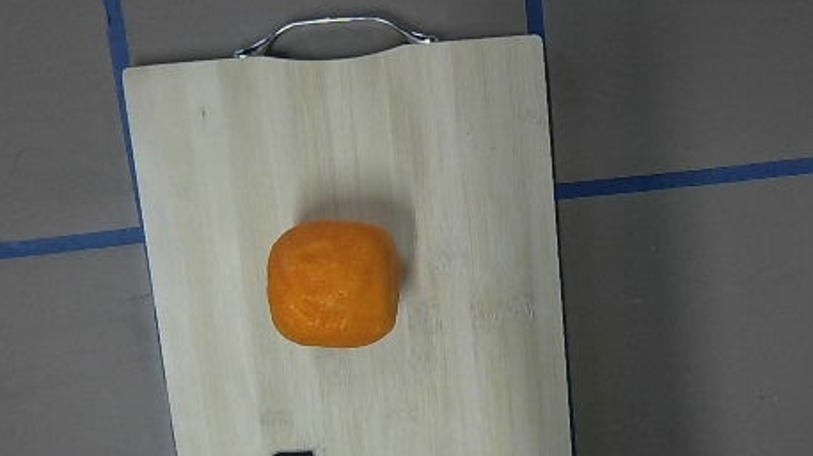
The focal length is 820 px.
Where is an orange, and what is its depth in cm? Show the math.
Location: (332, 284)
Endpoints: (267, 284), (402, 284)
Span in the image = 402 − 267 = 135 px
Real span ≈ 7.0 cm
Depth = focal length × real span / span in the image = 820 × 7.0 / 135 = 42.5 cm
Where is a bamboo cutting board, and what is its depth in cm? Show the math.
Location: (446, 453)
Endpoints: (160, 333), (559, 301)
Span in the image = √((559 − 160)² + (333 − 301)²) = 400 px
Real span ≈ 23.8 cm
Depth = focal length × real span / span in the image = 820 × 23.8 / 400 = 48.8 cm
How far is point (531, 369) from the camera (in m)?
0.50
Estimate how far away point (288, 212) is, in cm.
47.8
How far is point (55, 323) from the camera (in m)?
0.49
